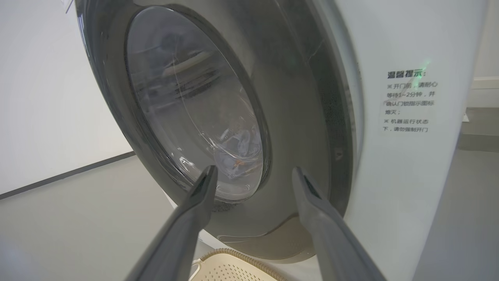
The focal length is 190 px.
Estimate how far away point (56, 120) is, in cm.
113.3
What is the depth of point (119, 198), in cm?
96.1
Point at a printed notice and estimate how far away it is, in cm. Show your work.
Position in the image: (409, 95)
Opposite edges: (407, 134), (410, 69)
Apparent size = sqrt((410 - 407)^2 + (134 - 69)^2) = 65 px
Physical size: about 4.6 cm
Distance = focal length * physical size / apparent size = 190 * 4.6 / 65 = 13.4 cm
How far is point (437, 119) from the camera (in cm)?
12.2
